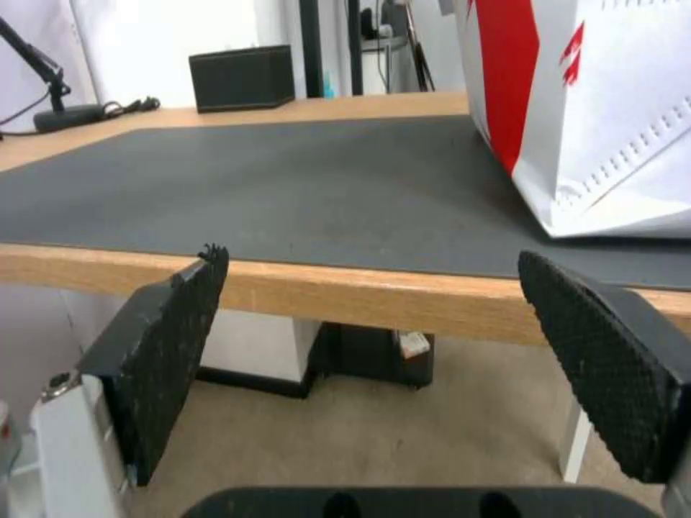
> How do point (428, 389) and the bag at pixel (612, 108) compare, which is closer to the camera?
The bag at pixel (612, 108) sits closer.
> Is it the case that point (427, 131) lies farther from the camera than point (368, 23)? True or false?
false
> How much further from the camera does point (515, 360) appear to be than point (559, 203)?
About 105.0 cm.
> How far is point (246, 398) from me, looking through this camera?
Approximately 127.4 cm.
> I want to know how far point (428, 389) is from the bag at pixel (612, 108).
~109.1 cm
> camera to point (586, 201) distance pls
21.9 cm or so.
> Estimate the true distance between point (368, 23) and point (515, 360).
The distance is about 160.2 cm.
